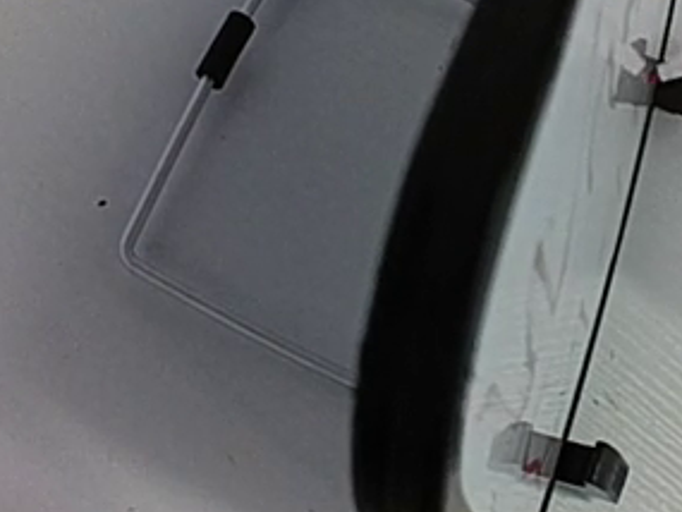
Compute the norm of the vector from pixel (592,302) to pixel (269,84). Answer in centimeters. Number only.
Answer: 13.7
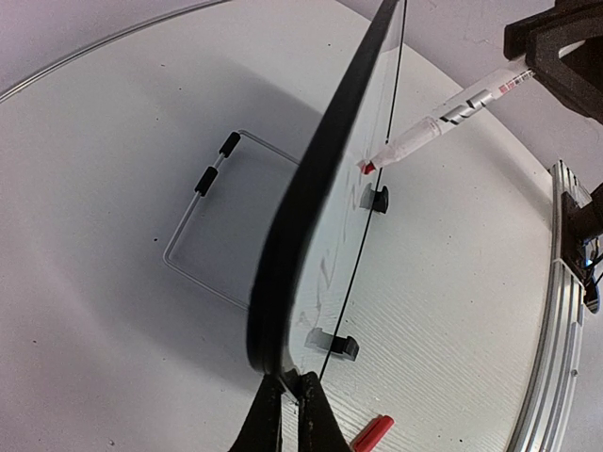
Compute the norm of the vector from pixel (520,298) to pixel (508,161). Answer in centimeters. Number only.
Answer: 27.0
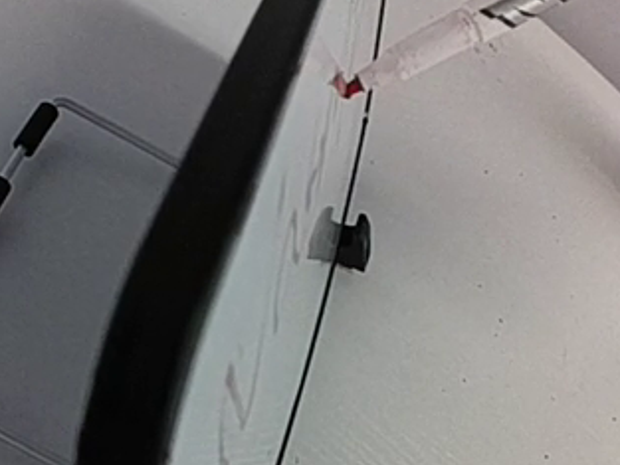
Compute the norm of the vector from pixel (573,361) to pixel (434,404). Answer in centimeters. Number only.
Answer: 12.1
